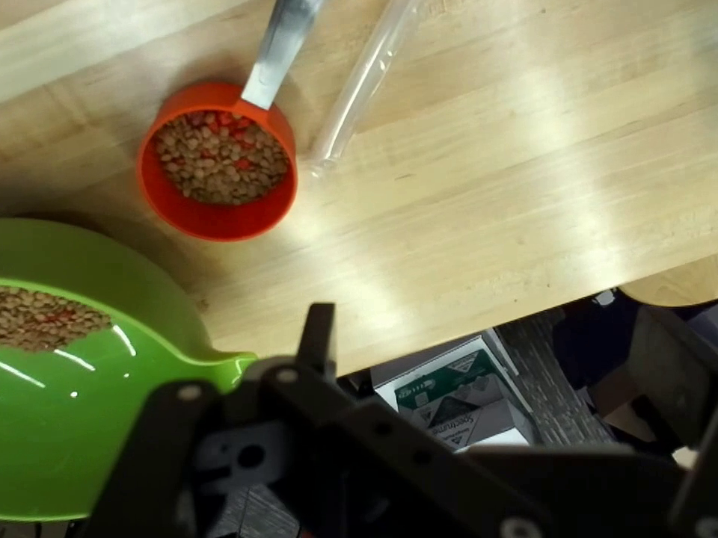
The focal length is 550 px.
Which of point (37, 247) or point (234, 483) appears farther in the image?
point (37, 247)

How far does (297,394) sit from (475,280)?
0.276 metres

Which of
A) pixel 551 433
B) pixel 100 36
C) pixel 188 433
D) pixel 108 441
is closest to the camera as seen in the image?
pixel 188 433

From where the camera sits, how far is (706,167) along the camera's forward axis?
327 mm

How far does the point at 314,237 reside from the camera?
33.3 centimetres

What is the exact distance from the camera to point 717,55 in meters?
0.283

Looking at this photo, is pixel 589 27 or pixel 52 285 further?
pixel 589 27

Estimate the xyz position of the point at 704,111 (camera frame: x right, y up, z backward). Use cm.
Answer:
(19.8, 9.0, -30.4)

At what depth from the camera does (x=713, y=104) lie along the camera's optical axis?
0.301 meters

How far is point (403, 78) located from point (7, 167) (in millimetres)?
206

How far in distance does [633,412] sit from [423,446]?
5.411 ft

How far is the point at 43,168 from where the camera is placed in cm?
28.9

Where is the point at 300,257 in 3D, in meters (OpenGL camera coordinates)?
(-0.036, 0.007, -0.342)

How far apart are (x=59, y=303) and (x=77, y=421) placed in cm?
7.8

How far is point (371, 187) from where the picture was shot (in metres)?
0.315

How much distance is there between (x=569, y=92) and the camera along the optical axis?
28.8 centimetres

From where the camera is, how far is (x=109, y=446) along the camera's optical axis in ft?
1.147

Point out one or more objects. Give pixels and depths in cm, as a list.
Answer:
- straw (362, 87): 27.3 cm
- tabletop (476, 172): 31.5 cm
- cup (207, 211): 29.8 cm
